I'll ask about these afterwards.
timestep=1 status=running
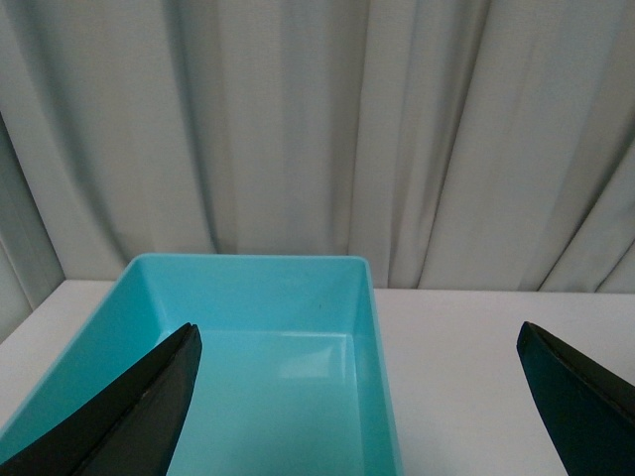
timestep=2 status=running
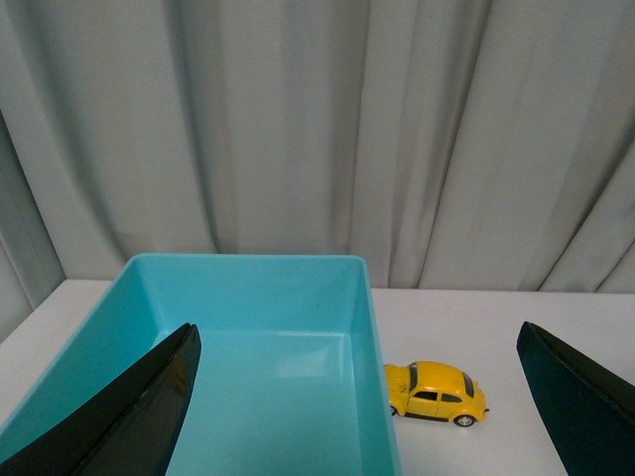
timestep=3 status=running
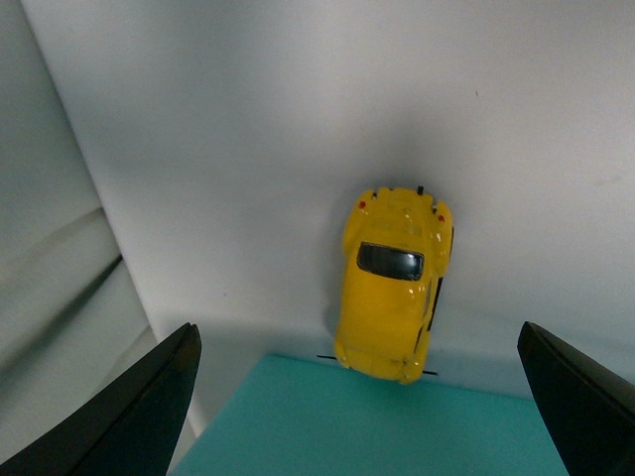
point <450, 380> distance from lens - 21.6 centimetres
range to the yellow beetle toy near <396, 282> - 15.4 centimetres
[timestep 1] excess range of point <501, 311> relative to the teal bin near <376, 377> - 20.4 centimetres
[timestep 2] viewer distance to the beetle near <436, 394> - 34.4 centimetres
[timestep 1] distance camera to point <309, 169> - 43.4 centimetres
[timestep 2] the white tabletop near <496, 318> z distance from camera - 48.4 centimetres
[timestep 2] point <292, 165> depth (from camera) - 43.1 centimetres
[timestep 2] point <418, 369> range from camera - 35.8 centimetres
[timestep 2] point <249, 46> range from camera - 36.5 centimetres
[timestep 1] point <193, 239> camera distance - 48.2 centimetres
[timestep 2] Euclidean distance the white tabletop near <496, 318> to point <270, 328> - 27.5 centimetres
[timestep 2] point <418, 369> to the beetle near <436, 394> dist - 2.5 centimetres
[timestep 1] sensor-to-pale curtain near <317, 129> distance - 41.2 centimetres
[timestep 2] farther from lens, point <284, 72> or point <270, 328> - point <270, 328>
